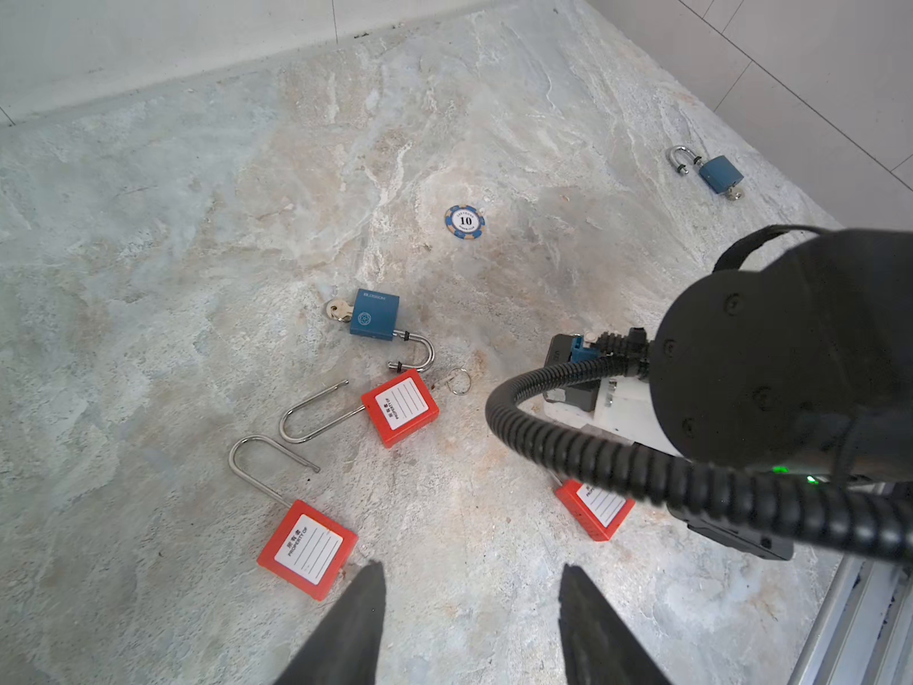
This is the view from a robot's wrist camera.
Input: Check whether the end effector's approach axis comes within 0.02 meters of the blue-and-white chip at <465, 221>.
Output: no
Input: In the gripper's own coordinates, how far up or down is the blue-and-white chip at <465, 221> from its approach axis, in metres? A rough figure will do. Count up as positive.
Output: 0.03
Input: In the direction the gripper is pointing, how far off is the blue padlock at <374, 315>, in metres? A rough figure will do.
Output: 0.23
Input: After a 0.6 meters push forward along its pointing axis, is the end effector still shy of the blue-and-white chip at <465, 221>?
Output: no
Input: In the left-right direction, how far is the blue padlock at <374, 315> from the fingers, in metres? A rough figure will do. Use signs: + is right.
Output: -0.08
